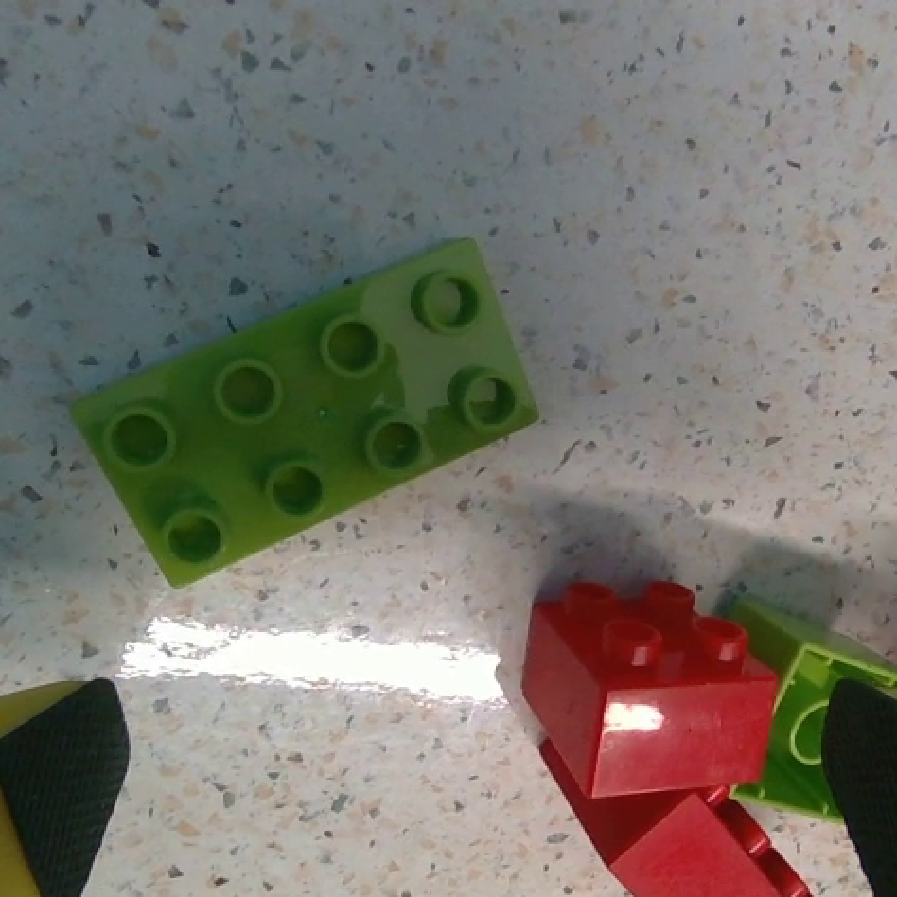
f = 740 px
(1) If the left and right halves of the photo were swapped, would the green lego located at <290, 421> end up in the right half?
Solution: Yes
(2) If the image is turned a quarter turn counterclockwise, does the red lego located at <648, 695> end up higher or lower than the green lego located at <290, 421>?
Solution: Higher
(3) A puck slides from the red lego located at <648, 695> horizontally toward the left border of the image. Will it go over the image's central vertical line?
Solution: Yes
